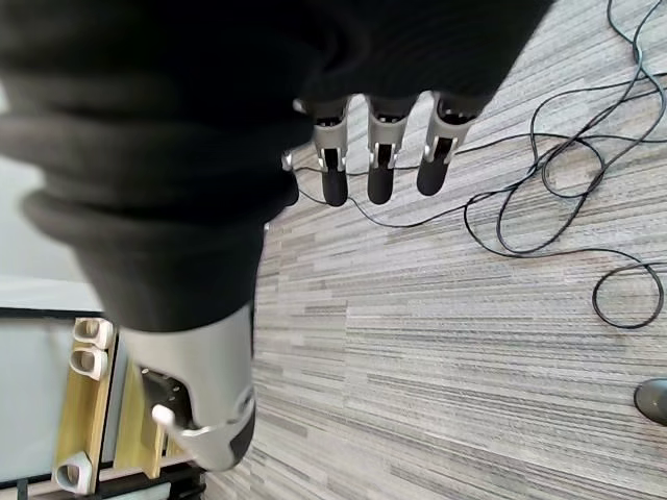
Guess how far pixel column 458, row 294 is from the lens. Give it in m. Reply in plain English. The camera is 0.678 m from pixel column 458, row 294.
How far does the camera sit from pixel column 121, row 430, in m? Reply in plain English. About 1.095 m.
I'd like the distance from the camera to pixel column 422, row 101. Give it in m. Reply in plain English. Looks like 0.806 m.
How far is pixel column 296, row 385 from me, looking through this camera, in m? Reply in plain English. Depth: 1.001 m.
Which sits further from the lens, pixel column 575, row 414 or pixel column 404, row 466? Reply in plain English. Pixel column 404, row 466.
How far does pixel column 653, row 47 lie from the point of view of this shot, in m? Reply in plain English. I'd estimate 0.497 m.
